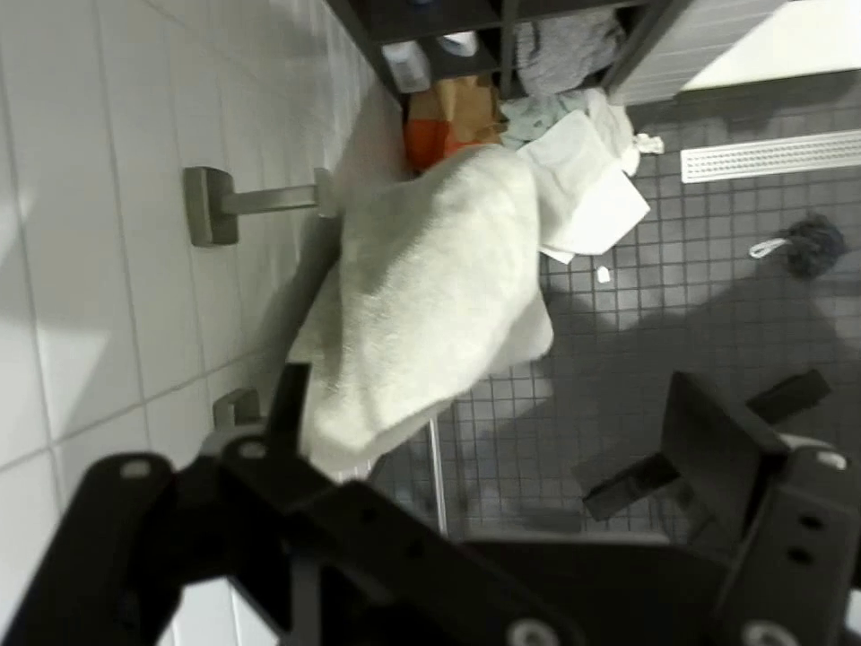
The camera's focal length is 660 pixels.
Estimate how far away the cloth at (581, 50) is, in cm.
106.9
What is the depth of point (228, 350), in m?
0.463
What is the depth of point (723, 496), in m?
0.137
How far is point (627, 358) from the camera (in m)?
1.633
